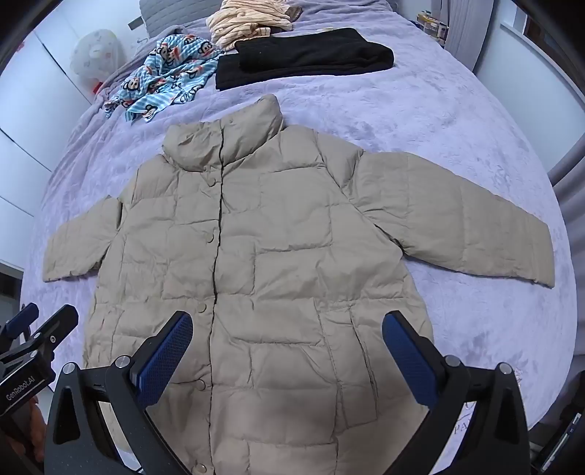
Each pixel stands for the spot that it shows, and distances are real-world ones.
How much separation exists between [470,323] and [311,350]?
0.740 ft

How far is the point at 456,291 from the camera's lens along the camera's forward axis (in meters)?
0.240

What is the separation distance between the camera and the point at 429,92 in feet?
1.192

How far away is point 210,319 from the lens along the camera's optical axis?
26.7cm

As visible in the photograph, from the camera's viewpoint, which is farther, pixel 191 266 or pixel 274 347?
pixel 191 266

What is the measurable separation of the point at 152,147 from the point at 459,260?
0.627 m

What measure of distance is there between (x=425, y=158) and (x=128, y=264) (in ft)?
1.742

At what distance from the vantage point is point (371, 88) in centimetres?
38.7

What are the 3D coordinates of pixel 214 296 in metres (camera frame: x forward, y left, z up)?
(0.282, 0.094, -0.060)

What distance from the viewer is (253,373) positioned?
22.9 cm

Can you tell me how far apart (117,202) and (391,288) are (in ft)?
1.602

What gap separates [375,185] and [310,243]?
0.387 feet

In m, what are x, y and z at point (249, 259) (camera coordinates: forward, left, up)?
(0.290, 0.047, -0.012)

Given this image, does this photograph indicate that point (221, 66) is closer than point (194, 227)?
No

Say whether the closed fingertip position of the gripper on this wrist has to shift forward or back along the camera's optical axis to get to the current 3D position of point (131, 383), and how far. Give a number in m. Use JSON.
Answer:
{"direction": "back", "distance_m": 0.075}

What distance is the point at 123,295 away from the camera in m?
0.296

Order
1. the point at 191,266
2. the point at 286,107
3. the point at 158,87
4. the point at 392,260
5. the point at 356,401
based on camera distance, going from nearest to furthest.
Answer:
1. the point at 356,401
2. the point at 392,260
3. the point at 191,266
4. the point at 286,107
5. the point at 158,87

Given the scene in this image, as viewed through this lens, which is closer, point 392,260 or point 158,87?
point 392,260

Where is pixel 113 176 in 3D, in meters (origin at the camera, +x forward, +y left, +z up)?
(0.425, 0.431, 0.185)

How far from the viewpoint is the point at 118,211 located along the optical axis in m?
0.344

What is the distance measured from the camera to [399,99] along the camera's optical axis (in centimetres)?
36.5

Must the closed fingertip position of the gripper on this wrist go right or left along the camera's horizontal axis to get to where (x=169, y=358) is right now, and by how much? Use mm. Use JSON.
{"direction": "left", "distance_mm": 52}

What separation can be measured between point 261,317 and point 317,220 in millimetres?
138

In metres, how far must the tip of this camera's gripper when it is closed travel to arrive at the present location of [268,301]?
0.140

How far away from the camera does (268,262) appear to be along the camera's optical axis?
0.927 feet

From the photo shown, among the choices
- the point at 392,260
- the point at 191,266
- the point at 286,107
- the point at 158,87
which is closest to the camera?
the point at 392,260

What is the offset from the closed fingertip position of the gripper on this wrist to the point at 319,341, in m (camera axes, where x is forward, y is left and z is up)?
(0.108, -0.036, -0.065)
